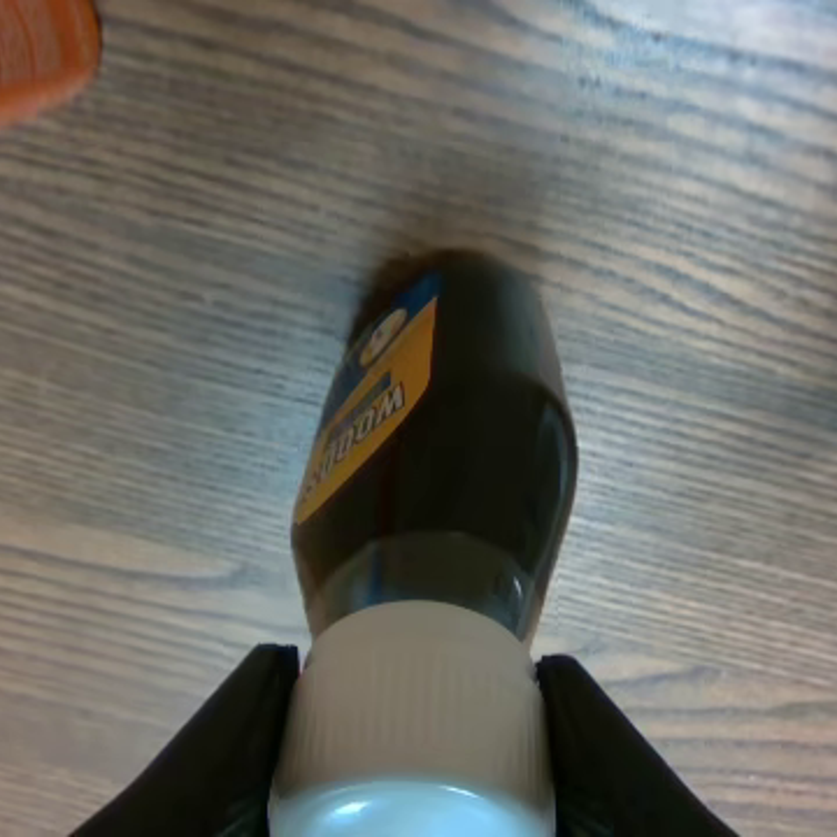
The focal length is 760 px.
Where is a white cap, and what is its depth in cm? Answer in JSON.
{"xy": [417, 742], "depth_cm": 7.1}
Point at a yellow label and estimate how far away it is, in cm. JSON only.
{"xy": [387, 363], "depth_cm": 13.2}
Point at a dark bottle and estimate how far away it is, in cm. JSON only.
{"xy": [438, 489], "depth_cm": 10.4}
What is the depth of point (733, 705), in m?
0.222
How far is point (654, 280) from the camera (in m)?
0.156
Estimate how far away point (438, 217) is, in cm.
15.3
